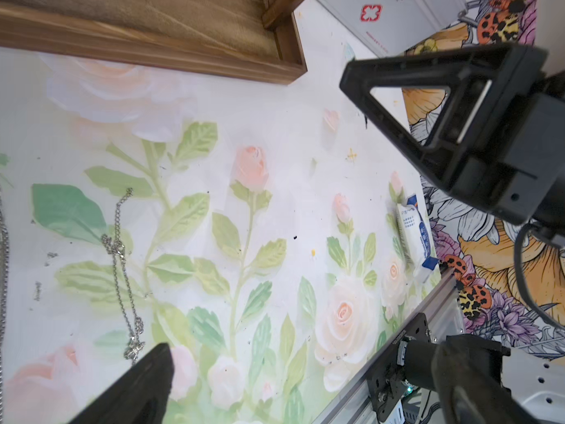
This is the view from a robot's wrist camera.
What is the depth value of point (551, 191)?
~117 mm

How long would a straight line from point (317, 13) to point (528, 385) be?
~552 mm

How far away from the viewer does point (221, 183) sit?
~285 mm

